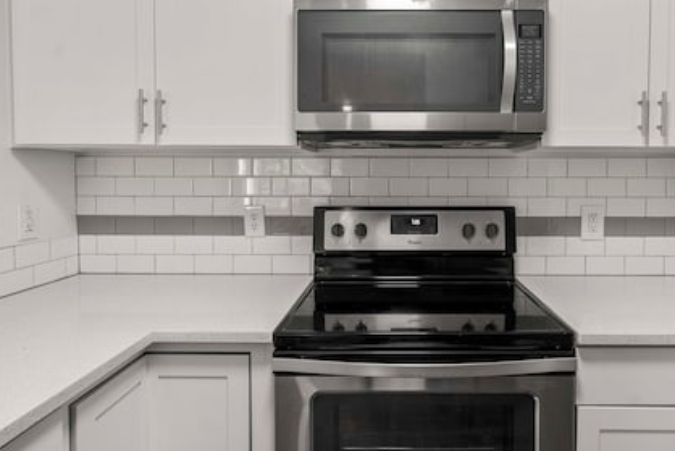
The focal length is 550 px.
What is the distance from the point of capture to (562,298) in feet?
5.57

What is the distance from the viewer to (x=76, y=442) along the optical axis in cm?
124

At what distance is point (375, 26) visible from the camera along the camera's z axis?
5.22 ft

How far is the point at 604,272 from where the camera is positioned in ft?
6.61

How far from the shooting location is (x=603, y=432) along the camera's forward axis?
1376 millimetres

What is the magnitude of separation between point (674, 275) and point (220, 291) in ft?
5.40

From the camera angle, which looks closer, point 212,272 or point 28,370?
point 28,370

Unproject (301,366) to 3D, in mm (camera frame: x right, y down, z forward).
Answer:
(-86, 346, 1419)

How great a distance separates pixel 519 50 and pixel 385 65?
0.40 m

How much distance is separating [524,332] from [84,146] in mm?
1449

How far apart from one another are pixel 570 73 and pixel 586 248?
0.71 meters

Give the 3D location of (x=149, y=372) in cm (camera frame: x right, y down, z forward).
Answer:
(-47, 37, 150)

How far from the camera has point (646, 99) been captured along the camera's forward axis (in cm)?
161

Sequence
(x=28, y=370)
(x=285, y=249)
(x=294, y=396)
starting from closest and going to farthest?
(x=28, y=370)
(x=294, y=396)
(x=285, y=249)

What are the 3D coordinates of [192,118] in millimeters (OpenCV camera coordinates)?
(-449, -337, 1772)

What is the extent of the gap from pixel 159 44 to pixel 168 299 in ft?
2.60

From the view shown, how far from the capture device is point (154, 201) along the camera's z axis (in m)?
2.15

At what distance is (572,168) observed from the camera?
6.52ft

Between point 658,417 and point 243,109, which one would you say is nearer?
point 658,417

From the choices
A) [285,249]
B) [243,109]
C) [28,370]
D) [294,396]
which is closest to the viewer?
[28,370]

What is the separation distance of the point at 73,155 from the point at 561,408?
1864 millimetres

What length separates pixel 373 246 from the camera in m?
1.99
